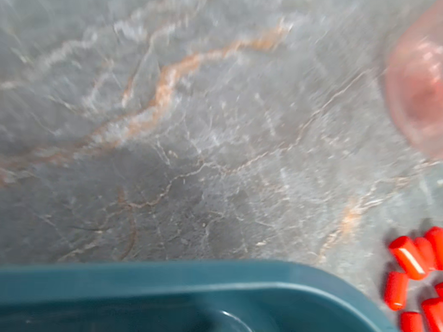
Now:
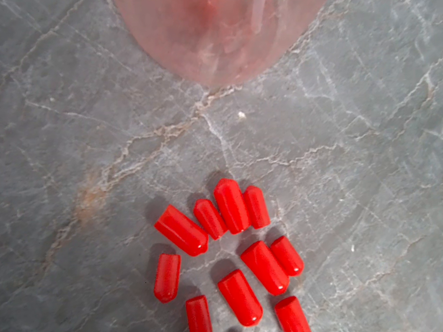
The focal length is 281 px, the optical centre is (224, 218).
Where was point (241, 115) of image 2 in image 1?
[441, 182]
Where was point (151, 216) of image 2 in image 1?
[384, 241]
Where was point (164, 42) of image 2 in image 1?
[405, 118]
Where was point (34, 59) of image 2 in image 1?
[330, 108]
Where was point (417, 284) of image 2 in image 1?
out of view
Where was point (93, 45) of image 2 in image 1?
[363, 108]
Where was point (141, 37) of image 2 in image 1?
[392, 110]
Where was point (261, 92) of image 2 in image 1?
out of view
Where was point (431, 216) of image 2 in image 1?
out of view
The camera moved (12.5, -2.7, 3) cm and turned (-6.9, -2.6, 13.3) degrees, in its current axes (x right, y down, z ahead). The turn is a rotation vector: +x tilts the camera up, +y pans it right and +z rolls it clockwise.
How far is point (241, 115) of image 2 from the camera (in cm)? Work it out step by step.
Match in image 1: (441, 182)
Lens distortion: small, but non-square pixels can throw off triangulation
Depth by eye ≈ 13.4 cm
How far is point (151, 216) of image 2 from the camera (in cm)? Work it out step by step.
Match in image 1: (384, 241)
Lens distortion: small
With the camera's turn undone = (384, 241) rotated by (6.9, 2.6, -13.3) degrees = (399, 167)
Shift in x = 399 - 151 = 248 px
Pixels from centre = 399 - 224 = 175 px
Depth = (focal length × move right - pixels from centre × move ahead) / shift = (281 × 12.5 - 175 × 3) / 248 = (3512.5 - 525) / 248 = 2987.5 / 248 = 12.0 cm
